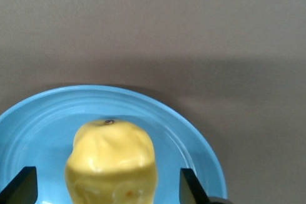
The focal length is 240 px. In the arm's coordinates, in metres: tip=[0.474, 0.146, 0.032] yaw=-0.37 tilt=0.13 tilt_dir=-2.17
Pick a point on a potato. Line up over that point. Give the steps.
Potato: at (111, 175)
Where the gripper would land: (110, 173)
Offset right in the picture ≈ 0.002 m
Offset up in the picture ≈ 0.011 m
Picture right, in the arm's axes = (cos(yaw), sin(yaw)) = (cos(-0.37), sin(-0.37)) = (0.932, -0.362)
Picture up, in the arm's axes = (-sin(yaw), cos(yaw)) = (0.362, 0.932)
Move = offset right × picture right + offset up × picture up = 0.002 × (0.932, -0.362) + 0.011 × (0.362, 0.932) = (0.006, 0.010) m
Target = tip + move = (0.474, 0.146) + (0.006, 0.010) = (0.480, 0.156) m
Length of the move = √(0.006² + 0.010²) = 0.012 m
Lined up before the move (within 0.02 m)? 0.012 < 0.02, so yes
